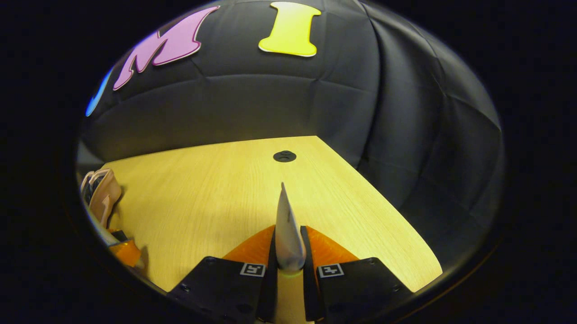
Report the depth value at the point at (x=187, y=132). (in mm) Return JSON.
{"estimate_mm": 352}
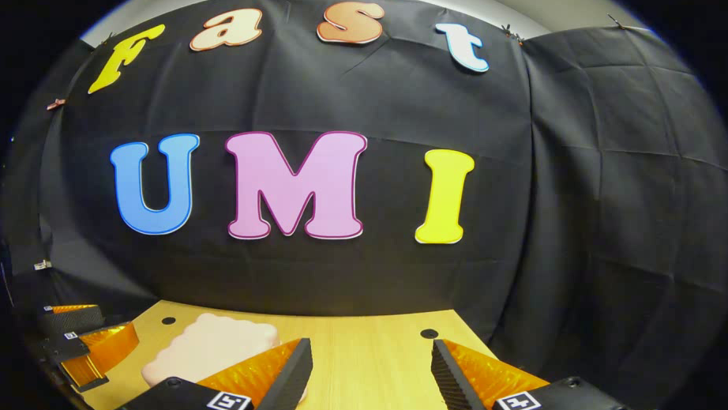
Report the depth value at the point at (x=305, y=155). (in mm) Return JSON.
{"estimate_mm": 617}
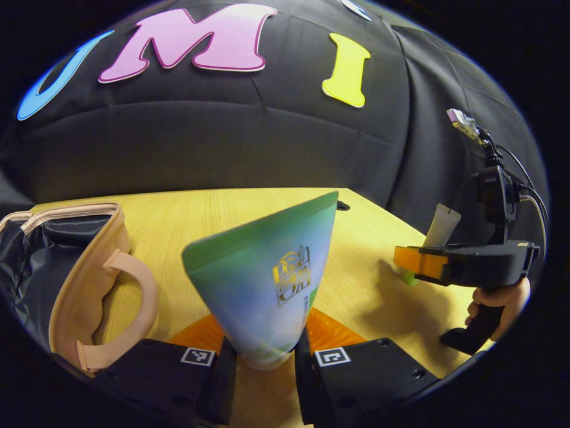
Report the depth value at the point at (x=411, y=154). (in mm) Return JSON.
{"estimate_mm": 600}
